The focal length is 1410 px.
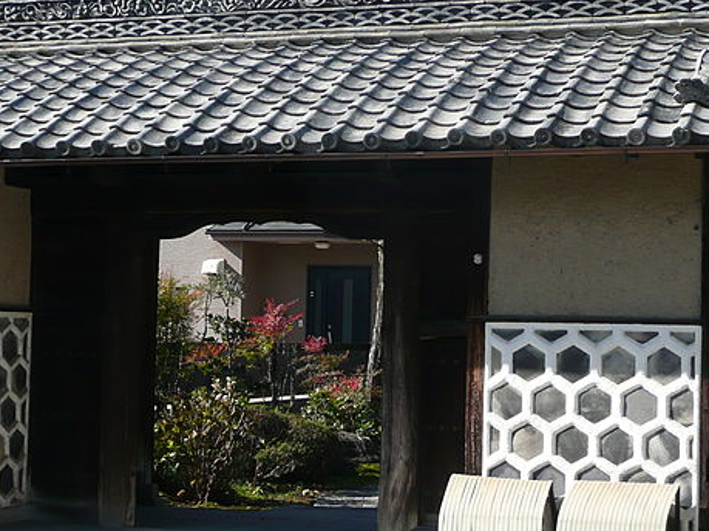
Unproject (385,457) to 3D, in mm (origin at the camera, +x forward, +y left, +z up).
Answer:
(10750, -233, -1459)

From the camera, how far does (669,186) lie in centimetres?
946

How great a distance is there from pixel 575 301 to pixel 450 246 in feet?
4.88

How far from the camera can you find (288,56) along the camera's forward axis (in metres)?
11.6

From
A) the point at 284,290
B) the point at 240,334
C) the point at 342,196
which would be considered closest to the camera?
the point at 342,196

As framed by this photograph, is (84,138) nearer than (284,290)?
Yes

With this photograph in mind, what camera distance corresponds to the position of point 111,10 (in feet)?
41.7

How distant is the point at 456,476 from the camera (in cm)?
931

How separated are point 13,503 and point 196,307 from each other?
14.7 meters

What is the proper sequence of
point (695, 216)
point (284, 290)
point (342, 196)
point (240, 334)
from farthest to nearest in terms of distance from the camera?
1. point (284, 290)
2. point (240, 334)
3. point (342, 196)
4. point (695, 216)

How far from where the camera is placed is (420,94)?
32.8ft

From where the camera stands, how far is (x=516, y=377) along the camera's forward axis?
9.68 m

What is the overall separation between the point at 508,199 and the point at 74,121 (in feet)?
10.7

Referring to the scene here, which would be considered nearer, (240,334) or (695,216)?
(695,216)

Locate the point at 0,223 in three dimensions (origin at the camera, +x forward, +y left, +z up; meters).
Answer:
(11.56, 2.93, 0.35)

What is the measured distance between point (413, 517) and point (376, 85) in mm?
3275

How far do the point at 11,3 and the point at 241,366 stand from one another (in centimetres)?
756

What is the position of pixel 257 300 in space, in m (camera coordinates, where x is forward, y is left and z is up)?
(28.68, 1.98, -0.71)

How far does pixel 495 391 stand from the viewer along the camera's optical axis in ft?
31.9

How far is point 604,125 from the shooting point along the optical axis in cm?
878

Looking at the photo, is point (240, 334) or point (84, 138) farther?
point (240, 334)

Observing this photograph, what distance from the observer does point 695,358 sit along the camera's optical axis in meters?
9.26

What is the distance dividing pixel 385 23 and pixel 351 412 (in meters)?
8.58
